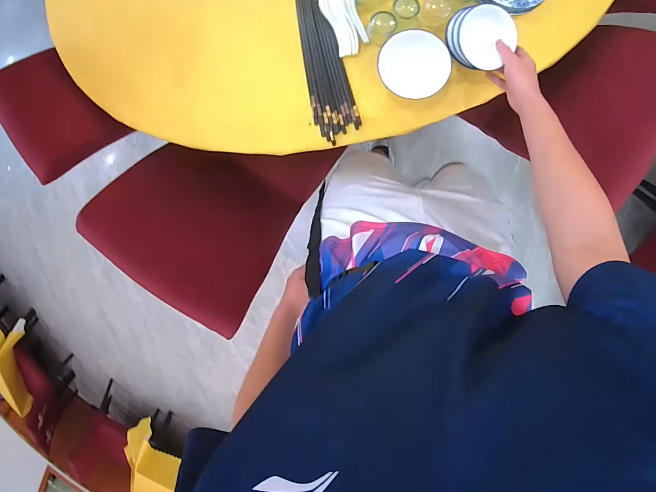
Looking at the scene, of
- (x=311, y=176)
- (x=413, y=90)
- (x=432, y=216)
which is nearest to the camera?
(x=413, y=90)

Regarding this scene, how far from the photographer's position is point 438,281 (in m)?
0.364

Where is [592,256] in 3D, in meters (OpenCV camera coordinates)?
(0.258, 0.013, 0.266)

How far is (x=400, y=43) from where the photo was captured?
0.444 m

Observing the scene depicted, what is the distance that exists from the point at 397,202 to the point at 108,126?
775 mm

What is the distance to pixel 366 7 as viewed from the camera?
0.498 meters

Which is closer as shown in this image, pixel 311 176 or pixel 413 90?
pixel 413 90

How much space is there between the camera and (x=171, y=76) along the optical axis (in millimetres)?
614

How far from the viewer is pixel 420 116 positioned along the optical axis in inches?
23.06

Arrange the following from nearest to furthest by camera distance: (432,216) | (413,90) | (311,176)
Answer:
(413,90) → (432,216) → (311,176)

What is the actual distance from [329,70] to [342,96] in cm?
5.5

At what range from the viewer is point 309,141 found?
63.1cm

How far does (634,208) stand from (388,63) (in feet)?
5.598

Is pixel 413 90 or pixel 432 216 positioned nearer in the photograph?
pixel 413 90

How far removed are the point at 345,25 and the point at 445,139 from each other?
944mm

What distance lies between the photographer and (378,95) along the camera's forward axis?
578 mm

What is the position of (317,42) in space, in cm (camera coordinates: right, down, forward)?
(-3.6, -35.6, 53.8)

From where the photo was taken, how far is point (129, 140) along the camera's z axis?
1.418 metres

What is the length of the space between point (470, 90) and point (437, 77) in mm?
117

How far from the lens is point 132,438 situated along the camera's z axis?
1.992m

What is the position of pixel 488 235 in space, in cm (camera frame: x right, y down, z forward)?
(27.5, -1.8, 54.9)

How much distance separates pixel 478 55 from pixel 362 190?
0.309m

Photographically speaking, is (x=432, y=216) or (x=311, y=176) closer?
(x=432, y=216)
